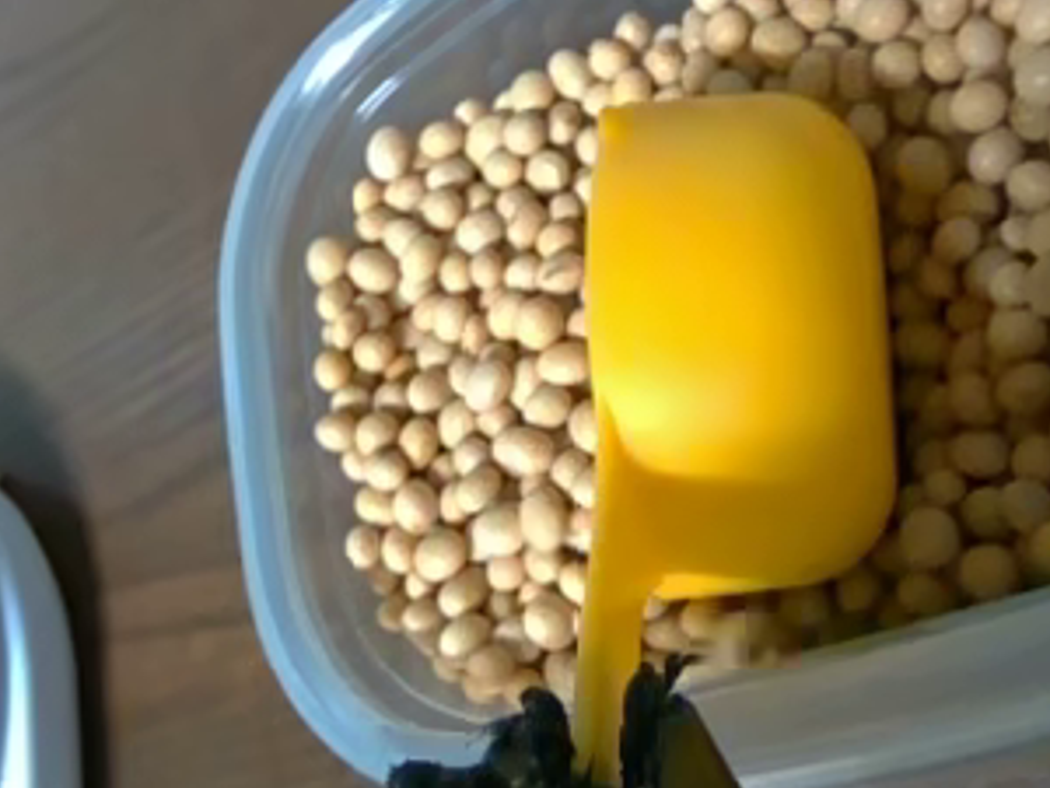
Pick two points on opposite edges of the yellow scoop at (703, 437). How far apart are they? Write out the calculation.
True size ≈ 3.3 cm
Edges: (600, 435), (894, 443)
Size in pixels = √((894 − 600)² + (443 − 435)²) = 294 px
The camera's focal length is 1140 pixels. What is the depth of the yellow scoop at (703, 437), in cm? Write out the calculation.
Distance from the camera = focal length × true size / size in pixels = 1140 × 3.3 / 294 = 12.8 cm
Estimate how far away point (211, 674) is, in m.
0.276
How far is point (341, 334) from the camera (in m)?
0.173
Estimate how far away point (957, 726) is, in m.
0.108
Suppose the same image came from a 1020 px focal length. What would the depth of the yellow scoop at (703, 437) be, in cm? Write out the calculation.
Distance from the camera = focal length × true size / size in pixels = 1020 × 3.3 / 294 = 11.4 cm
